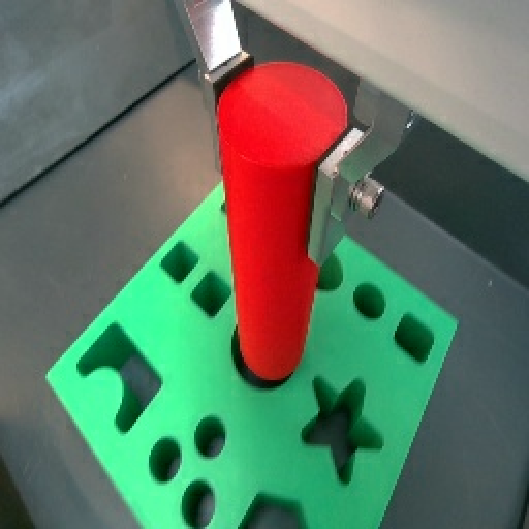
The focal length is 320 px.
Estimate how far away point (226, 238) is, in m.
0.296
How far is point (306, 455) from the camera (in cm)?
21.7
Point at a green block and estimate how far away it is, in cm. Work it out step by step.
Pixel: (164, 426)
Edge pixels: (93, 322), (410, 448)
Span in pixels = √((410 - 93)² + (448 - 322)²) = 341 px
True span ≈ 24.8 cm
Distance from the camera = focal length × true span / span in pixels = 320 × 24.8 / 341 = 23.3 cm
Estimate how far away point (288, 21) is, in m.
0.089
